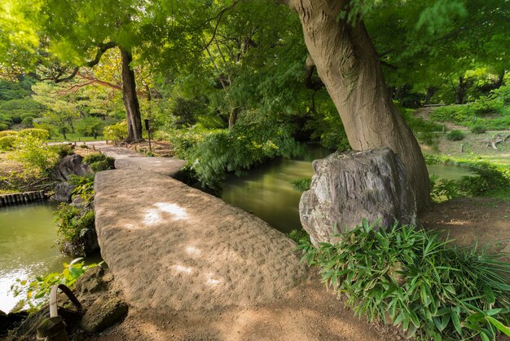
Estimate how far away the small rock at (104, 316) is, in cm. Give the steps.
Endpoints: (82, 328), (125, 302)
True size ≈ 39.6 cm
Size in pixels = √((125 - 82)² + (328 - 302)²) = 50 px
Focal length ≈ 240 px
Depth = focal length · true size / size in pixels = 240 · 39.6 / 50 = 190.1 cm
